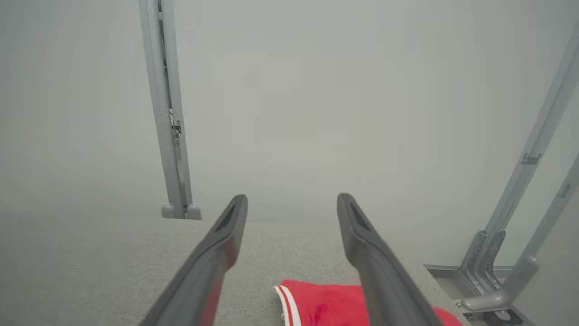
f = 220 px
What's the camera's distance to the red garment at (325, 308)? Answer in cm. 22.8 centimeters, roughly.
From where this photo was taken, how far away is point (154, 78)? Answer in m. 0.560 meters.
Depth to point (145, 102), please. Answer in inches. Looks like 22.8 inches.
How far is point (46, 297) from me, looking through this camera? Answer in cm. The depth is 23.1 centimeters.
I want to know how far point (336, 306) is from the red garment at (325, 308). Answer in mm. roughly 12 millimeters
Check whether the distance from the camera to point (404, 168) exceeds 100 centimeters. No
